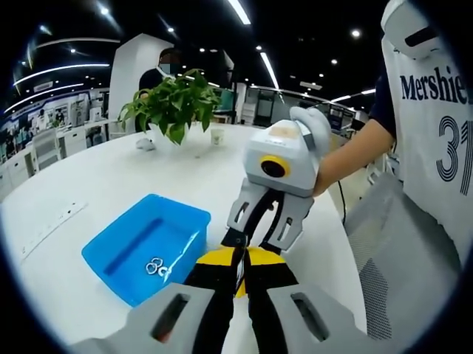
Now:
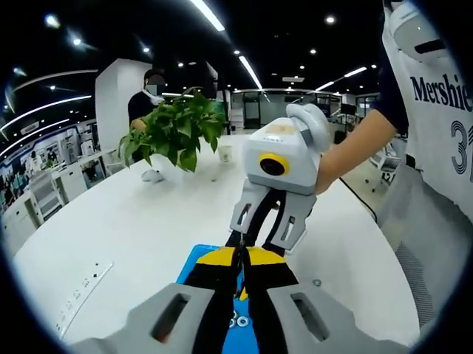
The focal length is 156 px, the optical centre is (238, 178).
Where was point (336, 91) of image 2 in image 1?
[351, 106]
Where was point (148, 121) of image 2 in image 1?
[151, 93]
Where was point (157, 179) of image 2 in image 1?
[149, 148]
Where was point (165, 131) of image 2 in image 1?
[162, 104]
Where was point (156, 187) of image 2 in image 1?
[146, 154]
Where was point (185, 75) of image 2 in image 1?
[202, 60]
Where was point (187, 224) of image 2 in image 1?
[158, 185]
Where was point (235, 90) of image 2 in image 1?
[252, 85]
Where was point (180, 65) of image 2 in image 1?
[202, 50]
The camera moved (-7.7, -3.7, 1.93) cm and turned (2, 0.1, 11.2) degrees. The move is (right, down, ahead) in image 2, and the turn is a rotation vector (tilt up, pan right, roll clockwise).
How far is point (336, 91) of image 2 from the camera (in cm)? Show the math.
Same point in image 1: (351, 106)
Lens distortion: too large to triangulate
Depth by eye ≈ 453.9 cm
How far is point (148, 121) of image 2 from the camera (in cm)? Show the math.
Same point in image 1: (151, 93)
Lens distortion: too large to triangulate
Depth by eye ≈ 45.0 cm
